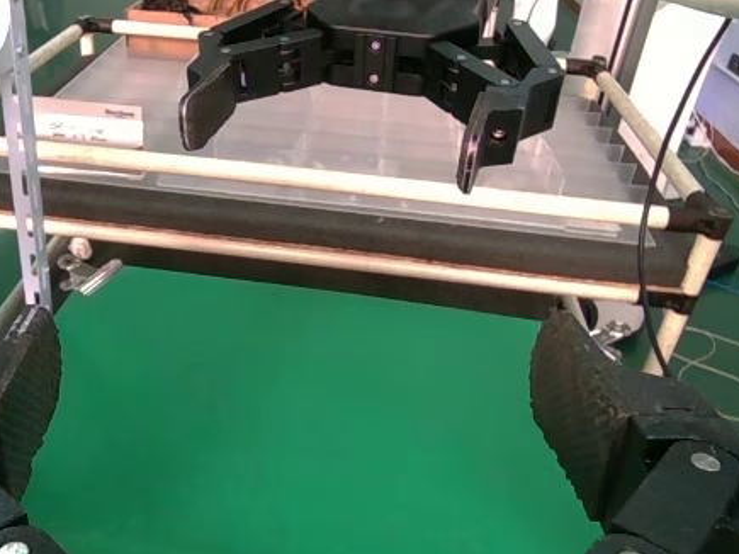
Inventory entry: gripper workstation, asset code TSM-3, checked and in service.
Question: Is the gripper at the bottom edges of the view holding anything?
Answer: No, nothing between its fingers

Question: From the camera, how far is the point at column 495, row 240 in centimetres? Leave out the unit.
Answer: 106.1

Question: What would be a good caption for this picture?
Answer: Black robotic grippers in front of a rack framed with pale tubes, with a green surface below.

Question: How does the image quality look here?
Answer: The scene is brightly lit and fairly clear, though a bit grainy and soft.

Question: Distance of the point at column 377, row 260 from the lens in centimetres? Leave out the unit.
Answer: 106.3

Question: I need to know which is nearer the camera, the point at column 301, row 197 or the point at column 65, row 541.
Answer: point at column 65, row 541

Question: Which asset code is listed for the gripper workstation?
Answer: TSM-3

